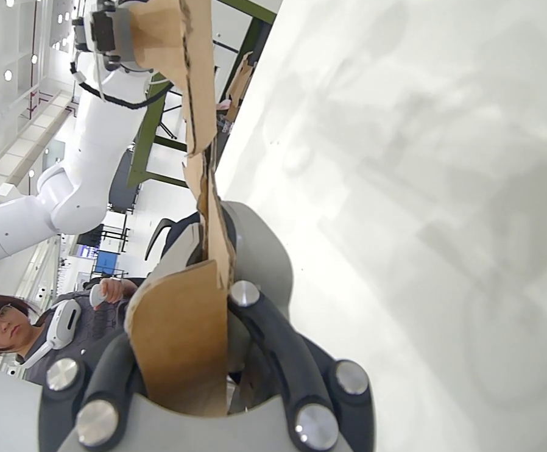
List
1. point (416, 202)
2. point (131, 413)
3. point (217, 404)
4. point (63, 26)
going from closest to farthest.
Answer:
point (131, 413) < point (217, 404) < point (416, 202) < point (63, 26)

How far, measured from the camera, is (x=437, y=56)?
242 mm

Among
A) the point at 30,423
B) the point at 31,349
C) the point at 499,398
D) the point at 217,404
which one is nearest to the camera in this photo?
the point at 217,404

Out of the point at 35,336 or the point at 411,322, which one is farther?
the point at 35,336

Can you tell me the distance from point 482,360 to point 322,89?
0.313 m

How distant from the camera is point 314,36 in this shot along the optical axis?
39.1 cm

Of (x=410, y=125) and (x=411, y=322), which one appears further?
(x=410, y=125)

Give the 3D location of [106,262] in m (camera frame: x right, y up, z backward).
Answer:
(-3.059, -0.663, -4.856)

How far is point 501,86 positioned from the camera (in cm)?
19.9

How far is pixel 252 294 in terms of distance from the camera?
92 mm

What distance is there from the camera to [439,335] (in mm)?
210

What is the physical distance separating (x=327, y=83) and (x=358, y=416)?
0.366 metres

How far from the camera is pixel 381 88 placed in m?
0.287

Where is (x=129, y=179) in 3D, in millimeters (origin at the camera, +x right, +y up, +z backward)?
(-519, 173, -962)

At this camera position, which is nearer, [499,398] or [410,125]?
[499,398]

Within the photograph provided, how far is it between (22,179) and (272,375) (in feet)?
21.703

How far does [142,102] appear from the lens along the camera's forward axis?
0.326 m

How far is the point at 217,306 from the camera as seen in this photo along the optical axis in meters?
0.081

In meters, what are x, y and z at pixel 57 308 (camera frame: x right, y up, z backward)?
(-0.685, -0.266, -0.805)

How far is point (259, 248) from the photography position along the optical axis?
114 mm

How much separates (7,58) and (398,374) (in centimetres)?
737.3

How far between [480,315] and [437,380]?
0.174ft

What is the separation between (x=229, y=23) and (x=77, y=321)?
3.883 feet
